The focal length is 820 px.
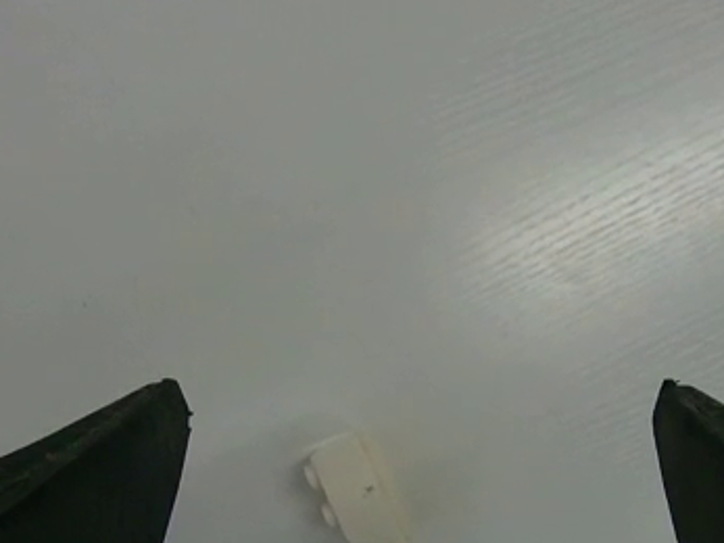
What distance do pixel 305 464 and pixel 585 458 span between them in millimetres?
115

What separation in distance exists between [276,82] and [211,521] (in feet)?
0.60

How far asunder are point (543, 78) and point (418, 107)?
0.06 meters

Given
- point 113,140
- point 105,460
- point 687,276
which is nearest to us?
point 105,460

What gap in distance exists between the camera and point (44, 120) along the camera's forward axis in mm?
357

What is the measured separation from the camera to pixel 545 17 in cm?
34.8

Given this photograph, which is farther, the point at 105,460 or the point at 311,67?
the point at 311,67

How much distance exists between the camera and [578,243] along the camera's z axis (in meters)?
0.34

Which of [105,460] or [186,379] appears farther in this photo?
[186,379]

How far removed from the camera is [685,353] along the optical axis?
1.080ft

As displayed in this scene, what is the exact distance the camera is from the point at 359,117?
349 millimetres

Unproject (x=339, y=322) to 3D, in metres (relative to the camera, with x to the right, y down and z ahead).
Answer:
(-0.009, 0.021, 0.340)

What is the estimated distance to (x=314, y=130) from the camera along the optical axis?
0.35 m

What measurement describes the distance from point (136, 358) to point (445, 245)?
13.4cm

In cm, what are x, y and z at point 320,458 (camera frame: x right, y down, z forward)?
(-1.5, 6.9, 30.5)

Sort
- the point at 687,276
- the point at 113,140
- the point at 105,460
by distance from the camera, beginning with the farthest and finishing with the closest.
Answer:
1. the point at 113,140
2. the point at 687,276
3. the point at 105,460

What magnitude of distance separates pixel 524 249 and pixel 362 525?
0.423 feet

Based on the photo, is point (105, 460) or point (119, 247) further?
point (119, 247)

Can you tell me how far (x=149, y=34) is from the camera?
0.36m

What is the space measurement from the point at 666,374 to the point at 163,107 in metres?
0.24

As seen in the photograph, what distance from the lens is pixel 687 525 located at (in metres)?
0.12

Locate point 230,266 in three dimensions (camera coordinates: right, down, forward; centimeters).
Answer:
(-5.3, -0.2, 34.6)

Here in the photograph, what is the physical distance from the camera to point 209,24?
0.36 m
